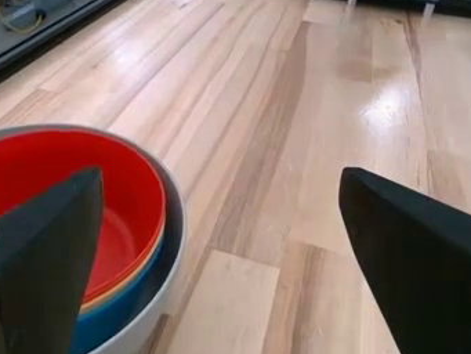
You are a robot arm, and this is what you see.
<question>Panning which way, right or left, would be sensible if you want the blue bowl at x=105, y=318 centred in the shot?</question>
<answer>Left.</answer>
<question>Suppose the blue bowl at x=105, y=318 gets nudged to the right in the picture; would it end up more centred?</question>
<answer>Yes.</answer>
